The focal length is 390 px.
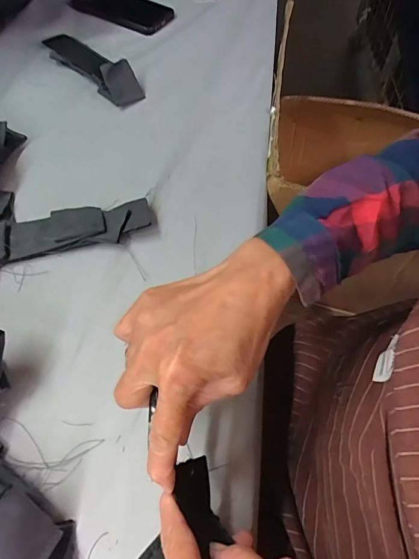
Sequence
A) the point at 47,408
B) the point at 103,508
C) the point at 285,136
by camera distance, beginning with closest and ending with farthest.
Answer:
the point at 103,508 < the point at 47,408 < the point at 285,136

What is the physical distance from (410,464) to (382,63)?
4.900 feet

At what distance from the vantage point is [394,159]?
28.4 cm

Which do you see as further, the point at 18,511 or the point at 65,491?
the point at 65,491

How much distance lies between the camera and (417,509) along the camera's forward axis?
0.180 meters

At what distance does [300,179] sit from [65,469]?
950 millimetres

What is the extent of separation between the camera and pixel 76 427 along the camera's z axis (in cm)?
31.5

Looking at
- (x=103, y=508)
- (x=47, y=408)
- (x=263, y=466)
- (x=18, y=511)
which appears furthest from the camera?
(x=263, y=466)

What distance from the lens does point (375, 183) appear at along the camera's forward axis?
26.6 cm

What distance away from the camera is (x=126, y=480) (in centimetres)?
29.7

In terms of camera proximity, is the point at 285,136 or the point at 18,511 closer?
the point at 18,511

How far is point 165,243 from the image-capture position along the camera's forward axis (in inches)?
16.20

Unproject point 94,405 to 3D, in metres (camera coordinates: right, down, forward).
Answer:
(-0.096, 0.105, 0.324)

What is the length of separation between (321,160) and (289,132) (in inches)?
5.27

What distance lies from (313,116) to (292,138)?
0.091 meters

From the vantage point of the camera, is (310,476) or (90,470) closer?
(90,470)

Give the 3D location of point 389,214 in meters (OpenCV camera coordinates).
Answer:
(0.123, -0.045, 0.265)

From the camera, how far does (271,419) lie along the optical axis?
1.240ft

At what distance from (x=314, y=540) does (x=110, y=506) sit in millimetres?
163

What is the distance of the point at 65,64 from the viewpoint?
1.826 ft

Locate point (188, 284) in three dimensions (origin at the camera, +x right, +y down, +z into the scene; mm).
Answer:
(-14, 3, 252)

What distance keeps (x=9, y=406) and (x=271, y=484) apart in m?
0.236

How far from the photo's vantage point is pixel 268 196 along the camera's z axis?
1.466 ft
